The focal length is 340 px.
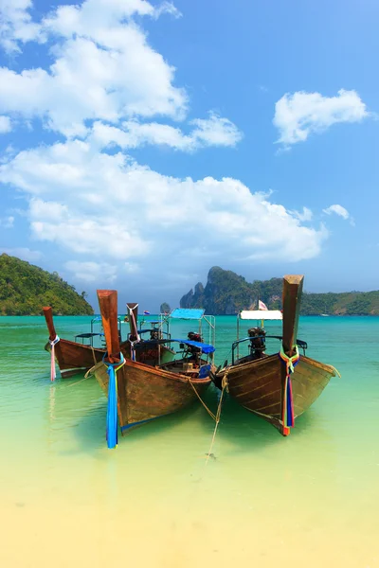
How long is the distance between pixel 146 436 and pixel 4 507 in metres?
3.35

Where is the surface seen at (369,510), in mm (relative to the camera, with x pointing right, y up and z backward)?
(2742, -3465, -5176)

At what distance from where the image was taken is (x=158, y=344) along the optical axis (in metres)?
11.9

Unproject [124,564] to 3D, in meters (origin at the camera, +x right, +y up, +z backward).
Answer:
(-0.79, -3.43, -4.14)

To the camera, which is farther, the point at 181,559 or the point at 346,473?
the point at 346,473

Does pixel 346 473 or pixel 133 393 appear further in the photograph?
pixel 133 393

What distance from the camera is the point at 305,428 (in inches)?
347

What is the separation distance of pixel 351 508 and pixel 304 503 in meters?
0.68

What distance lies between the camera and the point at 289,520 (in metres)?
4.94

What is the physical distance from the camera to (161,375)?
8125 millimetres

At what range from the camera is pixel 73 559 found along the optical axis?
4215 mm

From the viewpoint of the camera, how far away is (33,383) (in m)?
14.2

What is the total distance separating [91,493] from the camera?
561cm

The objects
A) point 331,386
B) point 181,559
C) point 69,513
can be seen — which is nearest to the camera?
point 181,559

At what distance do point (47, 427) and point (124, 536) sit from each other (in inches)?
200

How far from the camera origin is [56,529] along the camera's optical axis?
15.4 feet

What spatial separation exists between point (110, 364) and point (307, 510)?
4.39 meters

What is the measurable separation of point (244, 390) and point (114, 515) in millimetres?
4432

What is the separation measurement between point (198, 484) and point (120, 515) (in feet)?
4.83

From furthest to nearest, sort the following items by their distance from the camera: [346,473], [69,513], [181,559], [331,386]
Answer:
[331,386] → [346,473] → [69,513] → [181,559]

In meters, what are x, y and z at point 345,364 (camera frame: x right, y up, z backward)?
(9.38, -4.87, -20.39)

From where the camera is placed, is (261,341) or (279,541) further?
(261,341)

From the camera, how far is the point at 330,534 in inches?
183
